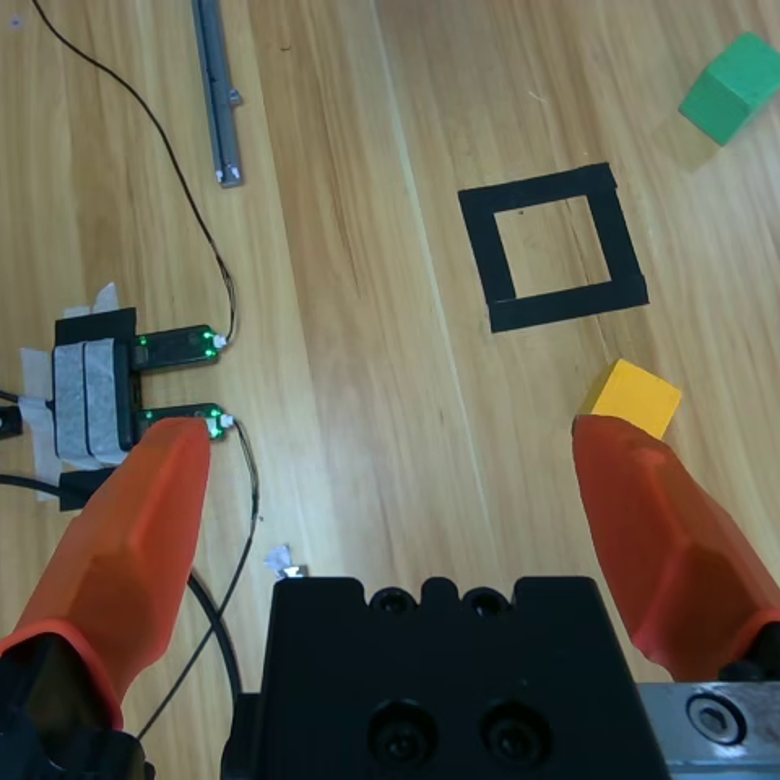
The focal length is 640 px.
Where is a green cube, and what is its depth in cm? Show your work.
Pixel: (735, 90)
Opposite edges: (710, 65), (761, 109)
Size in pixels = sqrt((761 - 710)**2 + (109 - 65)**2) = 67 px
Real size ~ 4.2 cm
Depth = focal length * real size / size in pixels = 640 * 4.2 / 67 = 40.1 cm
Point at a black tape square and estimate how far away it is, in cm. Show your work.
Pixel: (550, 190)
Opposite edges: (476, 263), (627, 233)
Size in pixels = sqrt((627 - 476)**2 + (263 - 233)**2) = 154 px
Real size ~ 10.1 cm
Depth = focal length * real size / size in pixels = 640 * 10.1 / 154 = 42.0 cm
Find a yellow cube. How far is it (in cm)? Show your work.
Pixel: (636, 398)
Opposite edges: (598, 383), (672, 418)
Size in pixels = sqrt((672 - 598)**2 + (418 - 383)**2) = 82 px
Real size ~ 4.4 cm
Depth = focal length * real size / size in pixels = 640 * 4.4 / 82 = 34.3 cm
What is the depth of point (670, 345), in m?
0.398
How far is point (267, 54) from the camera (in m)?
0.457
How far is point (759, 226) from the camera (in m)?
0.409
